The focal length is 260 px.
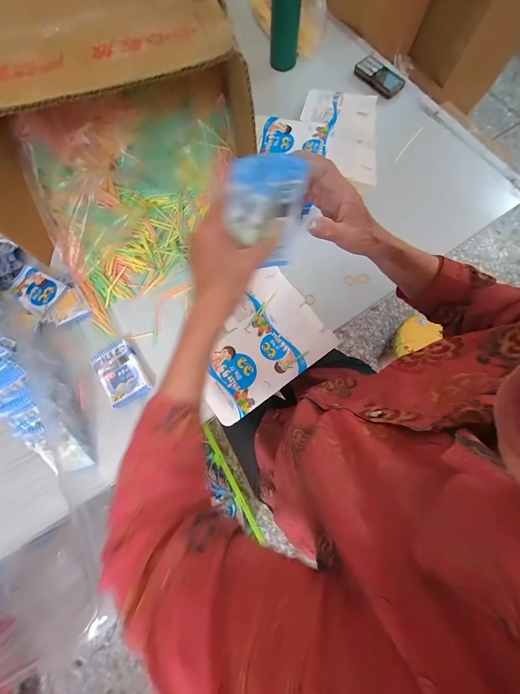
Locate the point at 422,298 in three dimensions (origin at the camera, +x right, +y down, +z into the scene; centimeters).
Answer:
(24.8, -7.4, 40.1)

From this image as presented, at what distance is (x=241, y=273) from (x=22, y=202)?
472 mm

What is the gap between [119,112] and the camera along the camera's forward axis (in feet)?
1.567

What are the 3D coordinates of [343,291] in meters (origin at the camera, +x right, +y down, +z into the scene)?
(0.170, -0.115, 0.539)

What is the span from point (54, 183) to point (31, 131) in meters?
0.074

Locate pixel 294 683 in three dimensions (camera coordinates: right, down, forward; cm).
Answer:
(1.4, 14.2, 11.1)

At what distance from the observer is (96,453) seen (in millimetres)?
451

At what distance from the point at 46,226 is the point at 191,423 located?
21.52 inches

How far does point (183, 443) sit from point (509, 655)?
0.205 metres

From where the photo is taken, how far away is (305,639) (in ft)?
0.399

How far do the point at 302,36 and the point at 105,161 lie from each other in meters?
0.644

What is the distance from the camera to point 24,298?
1.634 feet

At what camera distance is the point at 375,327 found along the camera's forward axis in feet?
4.013

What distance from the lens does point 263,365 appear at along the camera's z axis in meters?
0.487

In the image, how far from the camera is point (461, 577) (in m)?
0.119

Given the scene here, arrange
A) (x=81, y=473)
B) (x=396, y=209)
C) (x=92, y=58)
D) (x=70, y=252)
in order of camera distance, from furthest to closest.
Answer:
(x=396, y=209)
(x=70, y=252)
(x=81, y=473)
(x=92, y=58)

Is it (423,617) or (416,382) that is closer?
(423,617)

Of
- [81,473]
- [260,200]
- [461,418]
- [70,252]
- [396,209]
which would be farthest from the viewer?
[396,209]

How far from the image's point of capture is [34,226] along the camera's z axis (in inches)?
18.51

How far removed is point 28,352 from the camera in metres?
0.427

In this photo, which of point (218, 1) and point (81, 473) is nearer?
point (218, 1)
